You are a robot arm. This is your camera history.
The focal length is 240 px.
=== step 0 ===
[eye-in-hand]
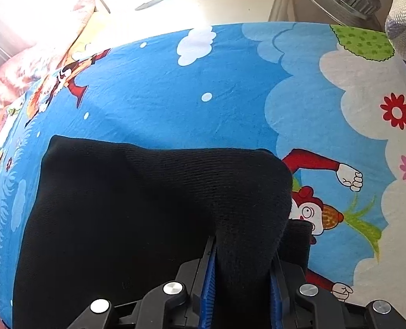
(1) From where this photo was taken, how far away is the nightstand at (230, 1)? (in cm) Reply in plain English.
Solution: The range from the camera to the nightstand at (230, 1) is 39cm.
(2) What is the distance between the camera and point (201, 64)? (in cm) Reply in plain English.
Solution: The camera is separated from point (201, 64) by 28cm.
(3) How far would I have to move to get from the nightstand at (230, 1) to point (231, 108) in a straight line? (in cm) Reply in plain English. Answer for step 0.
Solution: Point (231, 108) lies at a distance from the nightstand at (230, 1) of about 30cm.
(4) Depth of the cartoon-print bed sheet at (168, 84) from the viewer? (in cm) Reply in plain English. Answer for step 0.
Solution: From the look of it, the cartoon-print bed sheet at (168, 84) is 29cm from the camera.
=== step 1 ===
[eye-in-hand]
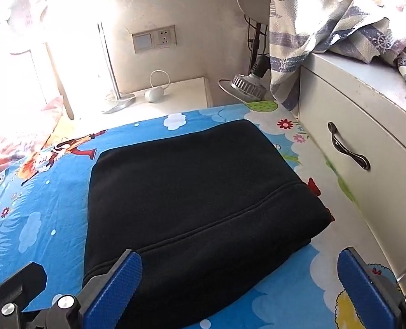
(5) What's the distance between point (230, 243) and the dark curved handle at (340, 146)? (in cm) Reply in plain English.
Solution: The Euclidean distance from point (230, 243) to the dark curved handle at (340, 146) measures 22cm.
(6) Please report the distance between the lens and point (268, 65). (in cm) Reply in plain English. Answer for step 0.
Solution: Point (268, 65) sits 24cm from the camera.
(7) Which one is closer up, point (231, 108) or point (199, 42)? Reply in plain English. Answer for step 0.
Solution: Between point (231, 108) and point (199, 42), the one more in the foreground is point (231, 108).
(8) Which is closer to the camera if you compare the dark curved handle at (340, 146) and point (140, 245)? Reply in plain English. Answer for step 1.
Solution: Of the dark curved handle at (340, 146) and point (140, 245), the camera is closer to point (140, 245).
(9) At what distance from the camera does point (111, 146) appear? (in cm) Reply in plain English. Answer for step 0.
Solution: The depth of point (111, 146) is 17cm.
